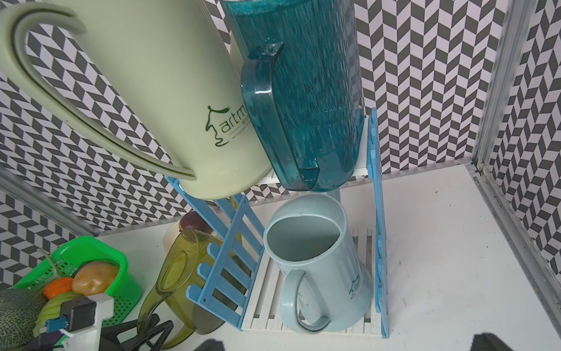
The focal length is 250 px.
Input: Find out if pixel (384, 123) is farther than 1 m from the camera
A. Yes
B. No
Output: B
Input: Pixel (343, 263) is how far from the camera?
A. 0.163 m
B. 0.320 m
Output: B
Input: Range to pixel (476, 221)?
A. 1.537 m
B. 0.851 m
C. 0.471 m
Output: C
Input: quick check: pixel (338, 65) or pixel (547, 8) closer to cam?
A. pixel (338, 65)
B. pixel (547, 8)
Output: A
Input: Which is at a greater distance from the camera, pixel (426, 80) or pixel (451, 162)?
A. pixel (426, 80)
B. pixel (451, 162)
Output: B
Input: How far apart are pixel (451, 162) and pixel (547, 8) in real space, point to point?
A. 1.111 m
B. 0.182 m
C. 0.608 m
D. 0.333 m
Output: D
